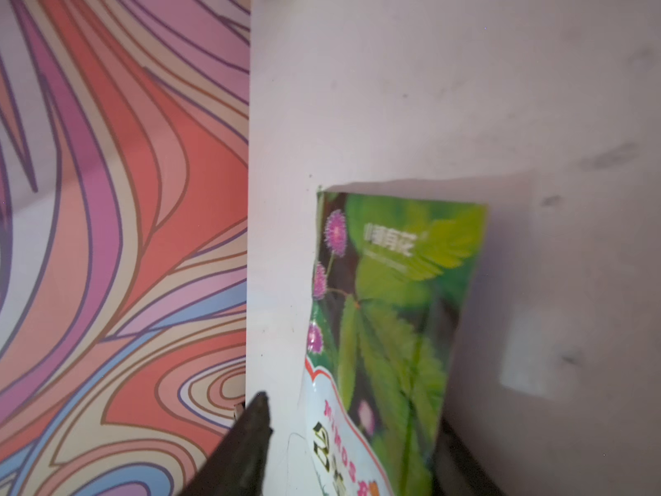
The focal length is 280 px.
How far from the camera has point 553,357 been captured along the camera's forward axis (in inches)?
2.33

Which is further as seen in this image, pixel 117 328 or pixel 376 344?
pixel 117 328

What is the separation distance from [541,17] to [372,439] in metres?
0.12

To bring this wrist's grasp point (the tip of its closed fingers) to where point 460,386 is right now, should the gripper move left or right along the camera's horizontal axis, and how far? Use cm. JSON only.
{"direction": "right", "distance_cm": 3.3}

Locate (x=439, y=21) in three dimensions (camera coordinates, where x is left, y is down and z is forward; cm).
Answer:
(-3.3, -6.4, 8.3)

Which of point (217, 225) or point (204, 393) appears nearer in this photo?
point (217, 225)

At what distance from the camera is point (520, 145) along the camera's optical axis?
0.210 ft

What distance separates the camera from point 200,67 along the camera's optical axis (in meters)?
0.29

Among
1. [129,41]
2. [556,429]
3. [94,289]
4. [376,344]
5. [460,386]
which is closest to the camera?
[556,429]

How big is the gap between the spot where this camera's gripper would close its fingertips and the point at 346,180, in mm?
88

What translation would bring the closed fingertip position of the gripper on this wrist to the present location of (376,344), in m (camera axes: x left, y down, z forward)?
(-0.012, -0.018, 0.004)

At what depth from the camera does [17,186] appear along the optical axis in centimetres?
25.6

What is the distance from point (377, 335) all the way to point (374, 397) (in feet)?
0.07

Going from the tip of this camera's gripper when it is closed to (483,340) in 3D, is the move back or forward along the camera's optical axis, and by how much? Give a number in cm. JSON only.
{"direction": "back", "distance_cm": 2.2}

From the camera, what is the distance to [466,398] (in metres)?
0.08

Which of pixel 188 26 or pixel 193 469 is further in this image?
pixel 193 469

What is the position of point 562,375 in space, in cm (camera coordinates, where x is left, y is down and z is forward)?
(-5.0, 2.6, 5.8)

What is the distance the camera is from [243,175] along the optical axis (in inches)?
13.27

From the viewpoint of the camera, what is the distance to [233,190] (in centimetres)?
33.6

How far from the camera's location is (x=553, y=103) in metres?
0.06

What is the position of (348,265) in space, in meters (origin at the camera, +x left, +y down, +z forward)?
(-0.008, 0.007, 0.118)

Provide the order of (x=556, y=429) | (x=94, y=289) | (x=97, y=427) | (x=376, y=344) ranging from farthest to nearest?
(x=97, y=427) → (x=94, y=289) → (x=376, y=344) → (x=556, y=429)

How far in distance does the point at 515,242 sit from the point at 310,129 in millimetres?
128

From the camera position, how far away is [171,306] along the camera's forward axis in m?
0.34

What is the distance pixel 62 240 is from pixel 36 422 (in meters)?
0.18

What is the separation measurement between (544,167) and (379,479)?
0.11 metres

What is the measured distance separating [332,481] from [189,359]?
0.29m
